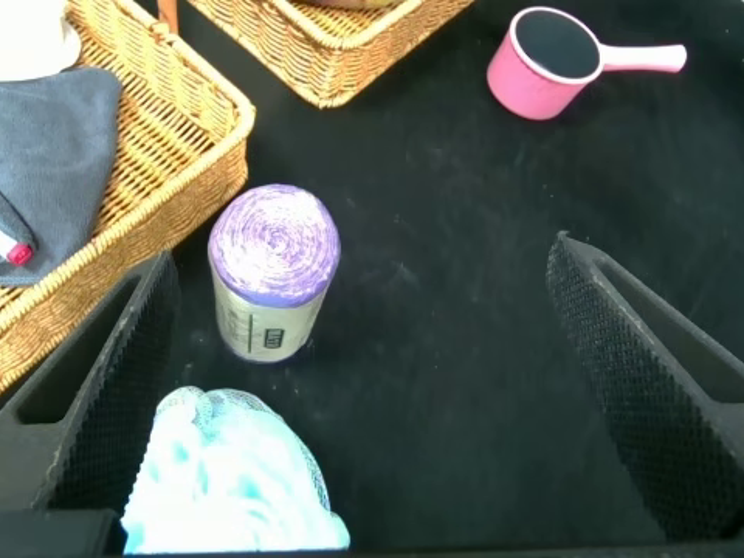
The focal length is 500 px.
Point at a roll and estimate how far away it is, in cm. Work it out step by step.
Position in the image: (275, 248)
Edge pixels: (209, 248), (324, 295)
Apparent size = sqrt((324 - 209)^2 + (295 - 248)^2) = 124 px
True size ≈ 5.9 cm
Depth = focal length * true size / apparent size = 500 * 5.9 / 124 = 23.8 cm
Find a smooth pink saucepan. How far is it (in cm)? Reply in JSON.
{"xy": [551, 59], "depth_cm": 44.8}
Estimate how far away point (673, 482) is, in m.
0.079
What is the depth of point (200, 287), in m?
0.340
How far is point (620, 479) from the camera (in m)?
0.340
